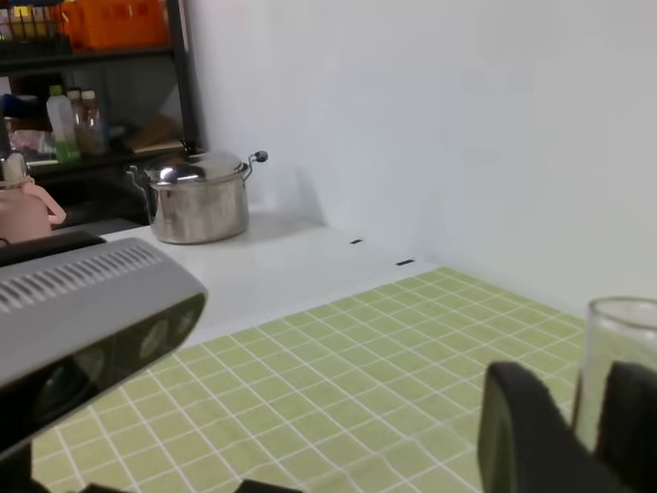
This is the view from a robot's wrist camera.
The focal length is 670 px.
- Which is nearer to the camera, would you say: the spot at <535, 348> or the spot at <463, 476>?
- The spot at <463, 476> is closer.
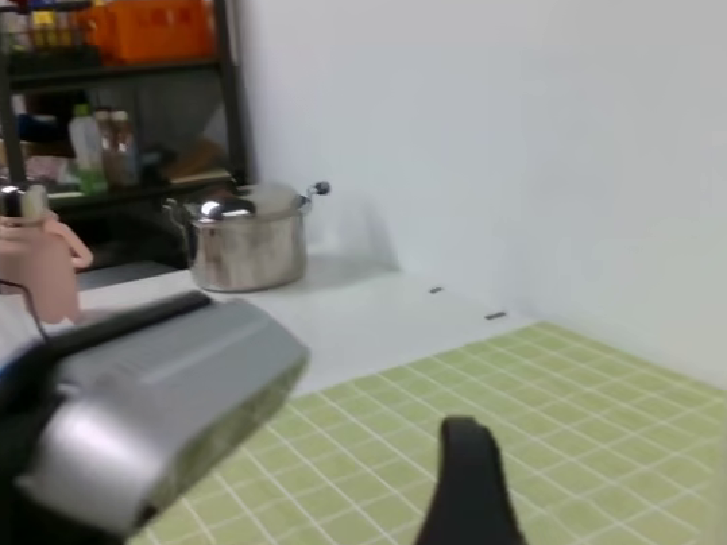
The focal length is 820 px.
- Which is nearer to the camera, would you say: the spot at <645, 343> or the spot at <505, 281>?
- The spot at <645, 343> is closer.
